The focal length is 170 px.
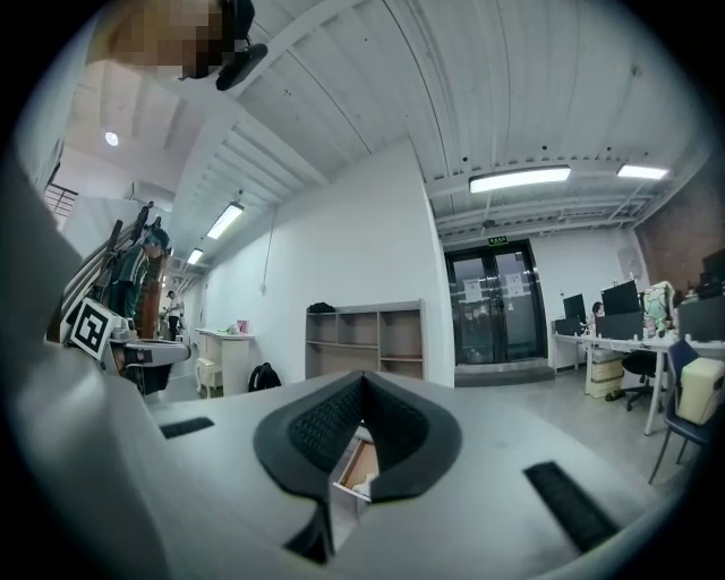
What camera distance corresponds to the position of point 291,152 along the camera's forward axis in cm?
123.9

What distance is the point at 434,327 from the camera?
0.934m

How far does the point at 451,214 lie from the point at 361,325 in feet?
7.671

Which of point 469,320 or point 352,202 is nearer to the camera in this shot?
point 352,202

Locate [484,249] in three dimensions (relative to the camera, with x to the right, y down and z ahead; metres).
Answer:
(2.430, -0.708, 3.024)

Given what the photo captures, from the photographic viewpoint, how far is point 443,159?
1.492 meters

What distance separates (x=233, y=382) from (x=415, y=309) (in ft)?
6.217

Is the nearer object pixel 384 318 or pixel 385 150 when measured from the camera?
pixel 384 318

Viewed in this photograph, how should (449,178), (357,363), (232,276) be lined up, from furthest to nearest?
1. (232,276)
2. (449,178)
3. (357,363)

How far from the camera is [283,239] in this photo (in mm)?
1874

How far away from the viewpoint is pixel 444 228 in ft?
8.217

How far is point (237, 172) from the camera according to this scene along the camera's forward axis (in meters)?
1.501

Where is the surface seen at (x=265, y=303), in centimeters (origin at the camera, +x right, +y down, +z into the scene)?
(-117.1, 21.9, 181.6)

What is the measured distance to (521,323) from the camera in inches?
96.04

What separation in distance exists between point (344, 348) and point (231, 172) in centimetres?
231.6

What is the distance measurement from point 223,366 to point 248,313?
2.688 ft

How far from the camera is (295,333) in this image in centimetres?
147.8
